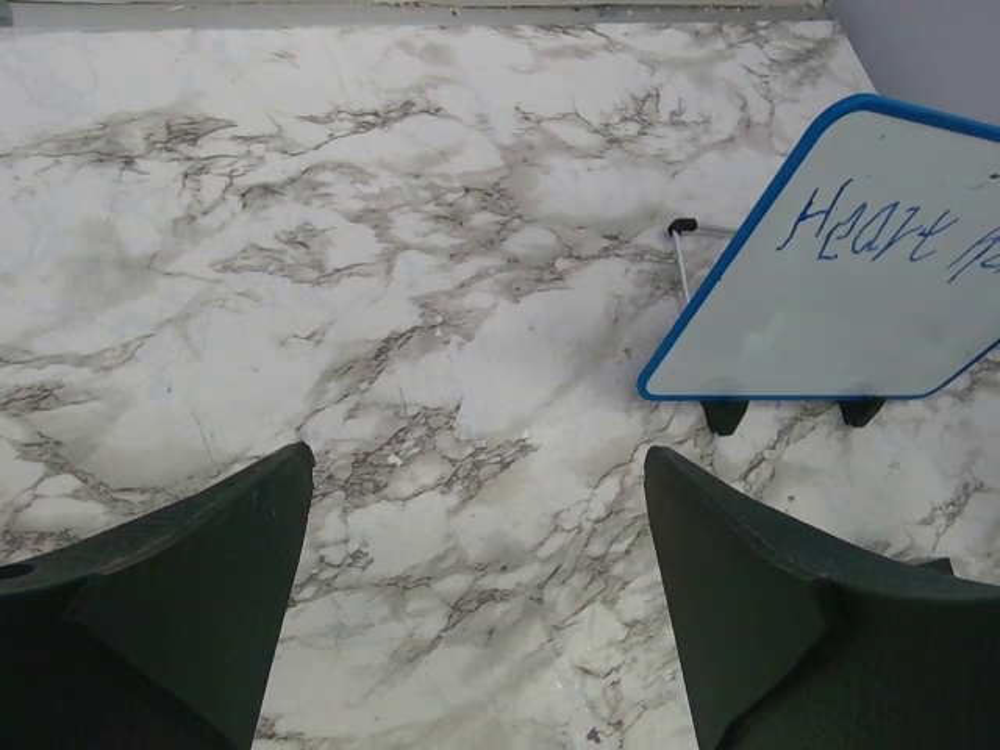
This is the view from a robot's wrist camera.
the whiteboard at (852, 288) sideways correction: 21.6 centimeters right.
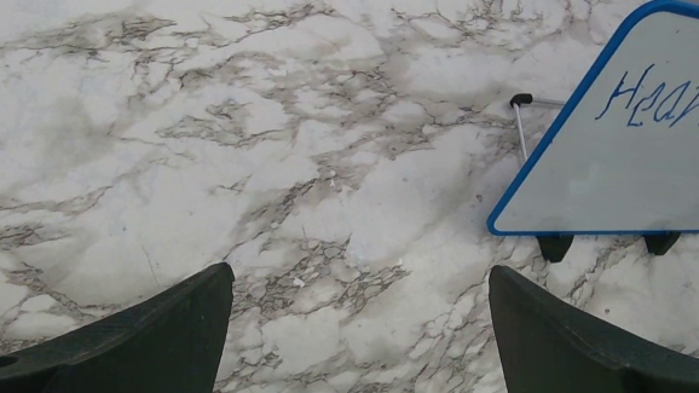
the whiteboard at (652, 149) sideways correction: 21.8 centimeters right.
